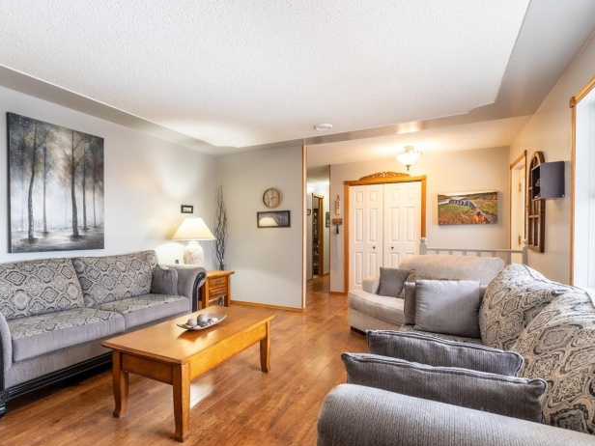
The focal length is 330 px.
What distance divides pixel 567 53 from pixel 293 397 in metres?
3.02

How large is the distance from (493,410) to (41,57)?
299cm

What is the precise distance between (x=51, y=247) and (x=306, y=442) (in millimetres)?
2803

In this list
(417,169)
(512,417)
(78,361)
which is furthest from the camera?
(417,169)

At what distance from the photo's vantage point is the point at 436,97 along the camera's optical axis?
314cm

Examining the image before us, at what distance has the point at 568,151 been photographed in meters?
2.68

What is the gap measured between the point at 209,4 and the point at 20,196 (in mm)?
2373

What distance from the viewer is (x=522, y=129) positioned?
4411mm

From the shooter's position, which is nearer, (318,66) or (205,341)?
(205,341)

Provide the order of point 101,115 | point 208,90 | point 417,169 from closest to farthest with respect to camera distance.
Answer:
1. point 208,90
2. point 101,115
3. point 417,169

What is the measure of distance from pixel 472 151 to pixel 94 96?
202 inches

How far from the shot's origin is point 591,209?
96.5 inches

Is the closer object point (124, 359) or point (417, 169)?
point (124, 359)

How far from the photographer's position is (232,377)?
2.56 meters

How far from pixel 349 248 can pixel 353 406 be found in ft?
17.7

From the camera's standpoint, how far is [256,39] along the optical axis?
81.7 inches

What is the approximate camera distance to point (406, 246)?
5723 millimetres

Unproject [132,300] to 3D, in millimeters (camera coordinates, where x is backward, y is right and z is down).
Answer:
(-3022, -1584, 743)

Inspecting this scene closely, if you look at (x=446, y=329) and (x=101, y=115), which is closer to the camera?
(x=446, y=329)

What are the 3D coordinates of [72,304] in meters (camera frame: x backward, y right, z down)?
(-2.68, -1.95, 0.71)

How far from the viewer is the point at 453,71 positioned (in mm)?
2658

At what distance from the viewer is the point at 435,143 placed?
16.3 feet

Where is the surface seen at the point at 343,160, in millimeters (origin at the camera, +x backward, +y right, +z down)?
(-5974, 755, -1079)
